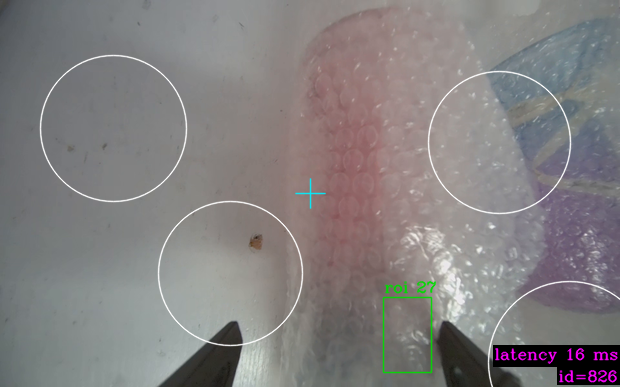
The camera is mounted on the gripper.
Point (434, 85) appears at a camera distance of 3.7 inches.
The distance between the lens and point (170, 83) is 5.8 inches.
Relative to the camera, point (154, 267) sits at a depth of 5.5 inches.
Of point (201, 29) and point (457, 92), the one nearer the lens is point (457, 92).
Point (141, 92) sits 5.6 inches from the camera.
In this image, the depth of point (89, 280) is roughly 5.0 inches.
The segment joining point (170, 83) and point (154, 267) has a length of 4.6 inches.
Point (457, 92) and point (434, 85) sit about 0.5 inches from each other.
